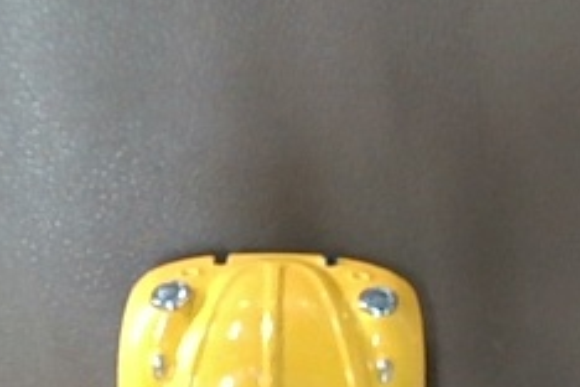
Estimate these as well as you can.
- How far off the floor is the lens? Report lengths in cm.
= 14.7
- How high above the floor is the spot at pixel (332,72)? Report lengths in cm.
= 0.0
